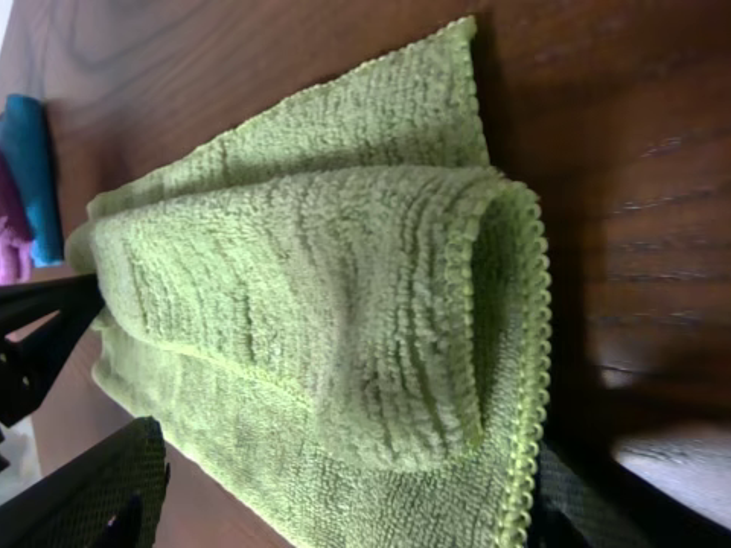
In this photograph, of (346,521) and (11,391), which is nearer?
(346,521)

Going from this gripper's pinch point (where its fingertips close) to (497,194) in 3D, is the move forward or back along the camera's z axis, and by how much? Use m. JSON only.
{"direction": "back", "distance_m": 0.022}

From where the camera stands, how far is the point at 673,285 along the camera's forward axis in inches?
2.99

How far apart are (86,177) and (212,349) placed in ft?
0.714

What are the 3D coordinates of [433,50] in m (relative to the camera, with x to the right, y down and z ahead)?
(0.013, -0.044, 0.097)

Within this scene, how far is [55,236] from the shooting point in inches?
15.79

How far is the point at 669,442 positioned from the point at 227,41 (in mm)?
159

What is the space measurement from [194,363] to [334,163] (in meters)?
0.115

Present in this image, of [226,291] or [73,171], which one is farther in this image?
[73,171]

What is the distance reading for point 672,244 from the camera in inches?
2.96

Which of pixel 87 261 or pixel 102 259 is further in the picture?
pixel 87 261

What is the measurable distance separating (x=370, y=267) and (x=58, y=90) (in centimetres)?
35.7

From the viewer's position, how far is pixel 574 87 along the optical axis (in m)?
0.082

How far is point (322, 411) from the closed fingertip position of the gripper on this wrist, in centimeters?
0.8

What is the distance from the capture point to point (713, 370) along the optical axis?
0.074 m

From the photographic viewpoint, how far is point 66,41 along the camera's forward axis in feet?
0.997

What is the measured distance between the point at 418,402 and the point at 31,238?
16.86 inches

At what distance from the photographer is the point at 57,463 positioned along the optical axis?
677 millimetres

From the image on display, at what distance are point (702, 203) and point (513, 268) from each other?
2.7 cm

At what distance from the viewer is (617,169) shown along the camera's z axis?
0.260ft

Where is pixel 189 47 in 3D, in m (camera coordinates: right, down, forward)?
(-0.065, -0.084, 0.178)

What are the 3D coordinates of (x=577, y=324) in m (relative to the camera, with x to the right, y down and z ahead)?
(0.037, 0.009, 0.088)

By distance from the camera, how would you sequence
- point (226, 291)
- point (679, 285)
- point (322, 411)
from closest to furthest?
point (679, 285) < point (322, 411) < point (226, 291)

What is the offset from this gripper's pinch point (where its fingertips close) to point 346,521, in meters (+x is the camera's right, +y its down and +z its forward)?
(0.001, 0.025, 0.025)

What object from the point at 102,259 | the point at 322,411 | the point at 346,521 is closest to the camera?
the point at 322,411

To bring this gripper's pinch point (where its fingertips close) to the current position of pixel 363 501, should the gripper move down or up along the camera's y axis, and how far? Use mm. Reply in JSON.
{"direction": "down", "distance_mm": 19}

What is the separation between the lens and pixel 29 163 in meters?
0.384
